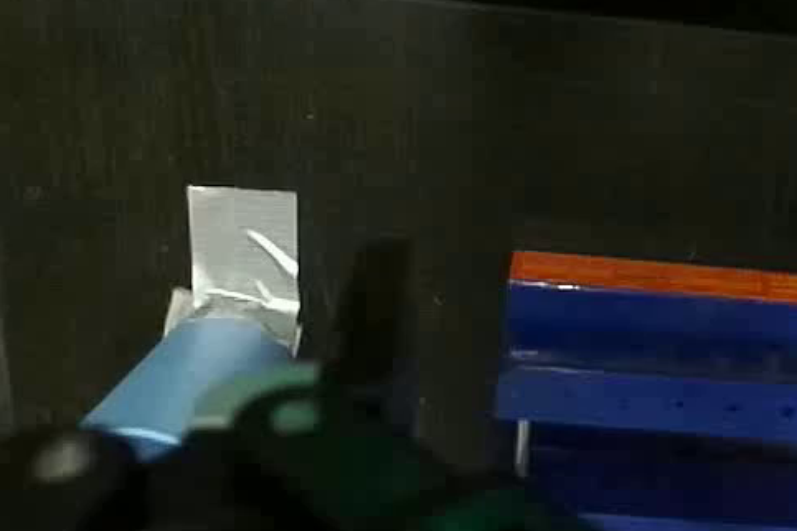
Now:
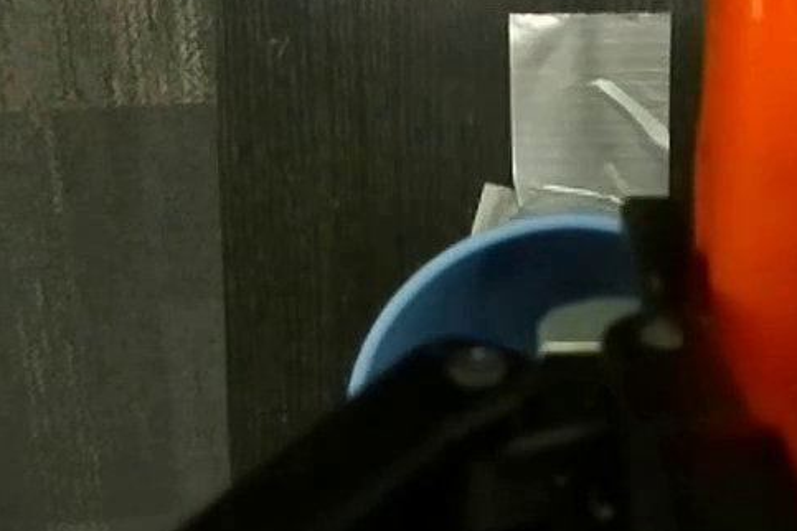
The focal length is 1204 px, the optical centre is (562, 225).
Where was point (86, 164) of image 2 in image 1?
hidden
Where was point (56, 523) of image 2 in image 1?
out of view
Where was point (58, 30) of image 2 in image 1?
out of view
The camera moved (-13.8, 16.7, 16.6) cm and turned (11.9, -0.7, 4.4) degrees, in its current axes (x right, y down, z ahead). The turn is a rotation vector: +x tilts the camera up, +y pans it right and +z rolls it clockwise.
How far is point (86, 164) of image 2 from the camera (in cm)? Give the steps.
Match in image 1: hidden, so can't triangulate
Estimated depth ~ 134.0 cm
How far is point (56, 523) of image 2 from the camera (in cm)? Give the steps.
Match in image 1: out of view, so can't triangulate
Estimated depth ~ 141.7 cm
